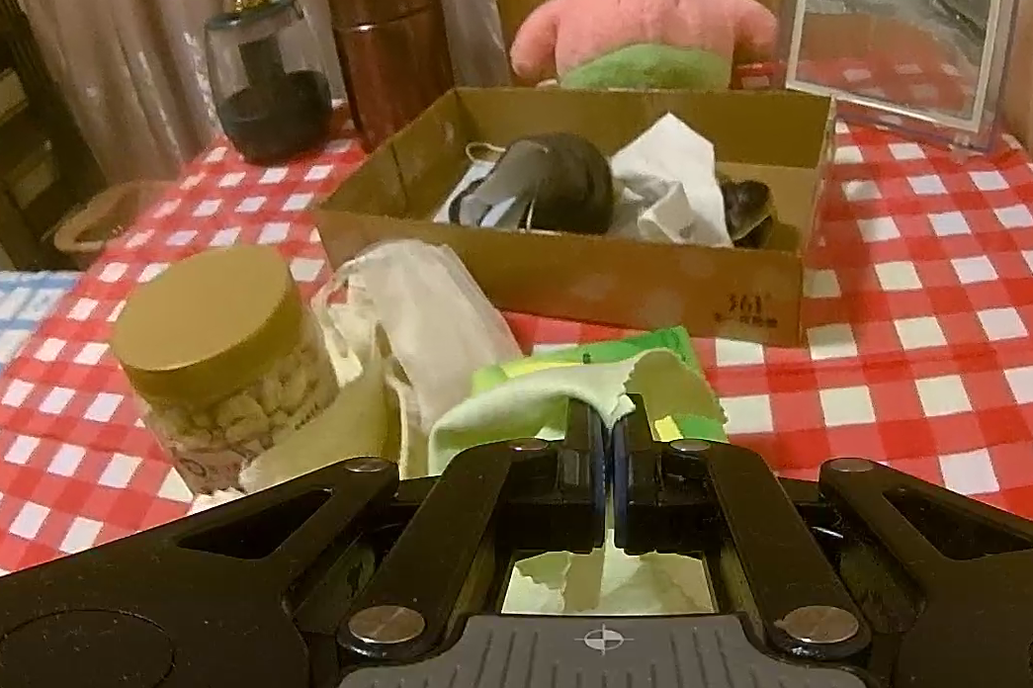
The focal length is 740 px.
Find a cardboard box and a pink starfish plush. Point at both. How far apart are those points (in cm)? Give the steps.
Cardboard box: pixel (771, 136), depth ~ 57.0 cm
Pink starfish plush: pixel (640, 25), depth ~ 60.6 cm
Gap in the image plane ~ 14.2 cm
Depth gap = 60.6 - 57.0 = 3.6 cm
Straight-line distance = sqrt(gap in the image plane**2 + depth gap**2) = sqrt(14.2**2 + 3.6**2) = 14.6 cm
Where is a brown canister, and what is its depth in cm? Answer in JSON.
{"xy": [387, 16], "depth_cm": 63.1}
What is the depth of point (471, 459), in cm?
9.2
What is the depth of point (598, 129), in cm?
62.1
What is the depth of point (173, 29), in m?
1.713
